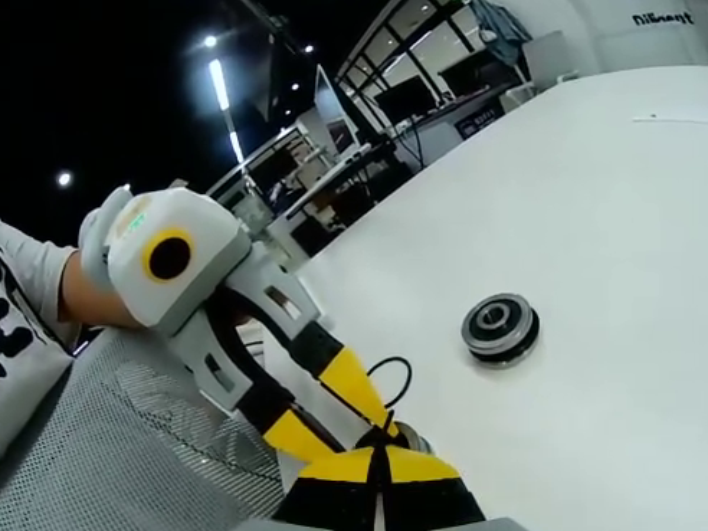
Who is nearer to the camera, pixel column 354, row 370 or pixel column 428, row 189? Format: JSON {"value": "pixel column 354, row 370"}
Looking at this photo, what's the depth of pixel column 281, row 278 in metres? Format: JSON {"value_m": 0.162}
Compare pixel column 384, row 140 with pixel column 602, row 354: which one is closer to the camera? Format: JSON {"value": "pixel column 602, row 354"}
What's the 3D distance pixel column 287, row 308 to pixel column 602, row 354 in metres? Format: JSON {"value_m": 0.162}
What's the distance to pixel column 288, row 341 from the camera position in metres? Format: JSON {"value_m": 0.146}
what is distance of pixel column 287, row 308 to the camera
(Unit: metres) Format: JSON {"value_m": 0.157}
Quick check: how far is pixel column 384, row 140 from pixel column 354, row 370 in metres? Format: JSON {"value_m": 0.757}
